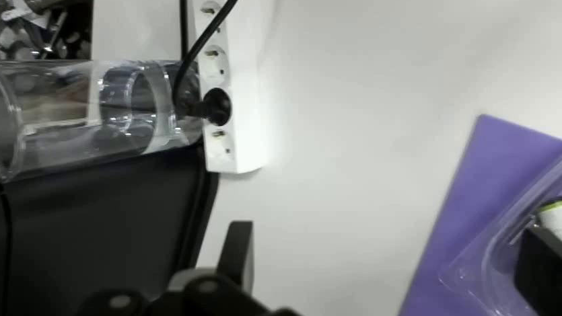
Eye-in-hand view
which farther the white power strip at <243, 130> vs point <501, 175> = white power strip at <243, 130>
which farther point <182, 253> vs the black appliance at <91, 225> = point <182, 253>
which farther the black plug at <216, 106> vs point <40, 161> = black plug at <216, 106>
